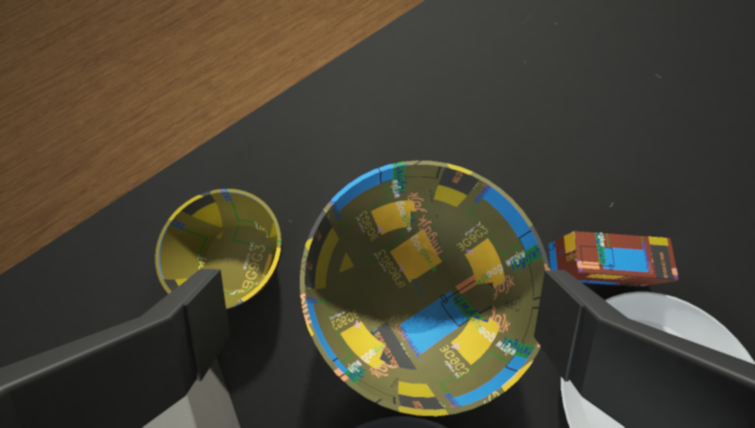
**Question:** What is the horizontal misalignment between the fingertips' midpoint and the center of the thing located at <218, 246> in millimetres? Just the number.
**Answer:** 121

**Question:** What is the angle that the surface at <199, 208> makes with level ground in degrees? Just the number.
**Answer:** 75

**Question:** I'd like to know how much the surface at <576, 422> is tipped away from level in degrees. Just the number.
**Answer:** 38

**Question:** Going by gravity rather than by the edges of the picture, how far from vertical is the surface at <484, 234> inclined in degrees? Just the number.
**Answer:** 27

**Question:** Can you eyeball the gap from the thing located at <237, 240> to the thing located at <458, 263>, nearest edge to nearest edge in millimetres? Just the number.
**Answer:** 27

